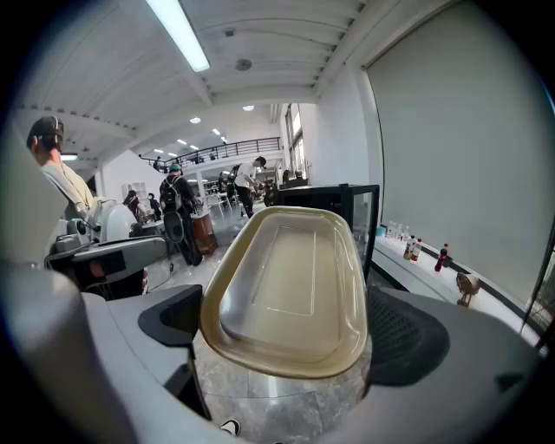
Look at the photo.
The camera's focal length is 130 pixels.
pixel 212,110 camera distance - 2.0 m
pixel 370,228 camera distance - 0.9 m
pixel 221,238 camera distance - 2.9 m
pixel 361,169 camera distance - 1.5 m
